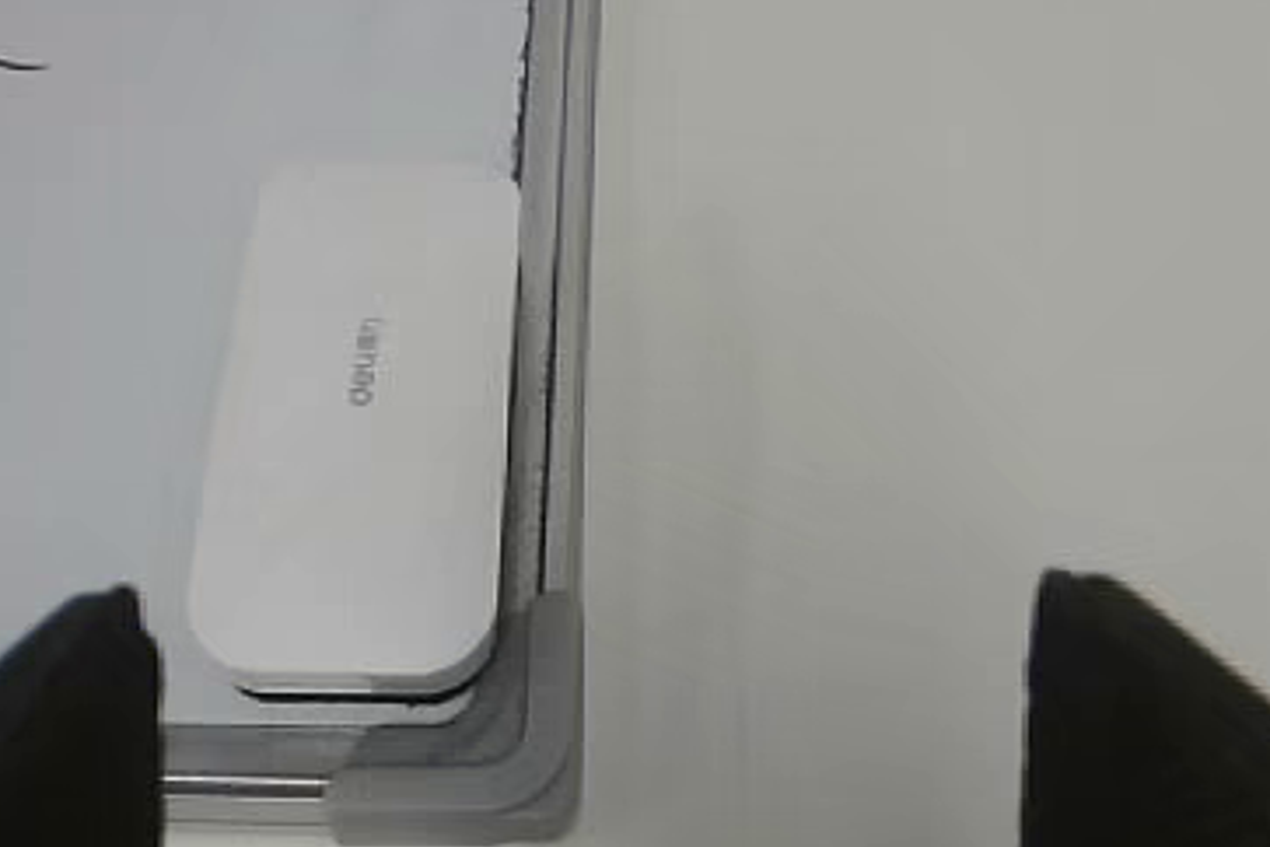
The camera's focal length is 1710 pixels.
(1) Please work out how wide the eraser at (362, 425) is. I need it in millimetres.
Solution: 61 millimetres
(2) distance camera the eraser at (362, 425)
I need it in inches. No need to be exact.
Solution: 14 inches
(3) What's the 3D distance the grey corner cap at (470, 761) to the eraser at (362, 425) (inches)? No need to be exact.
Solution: 3 inches
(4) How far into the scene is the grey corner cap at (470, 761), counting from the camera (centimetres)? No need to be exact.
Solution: 33 centimetres
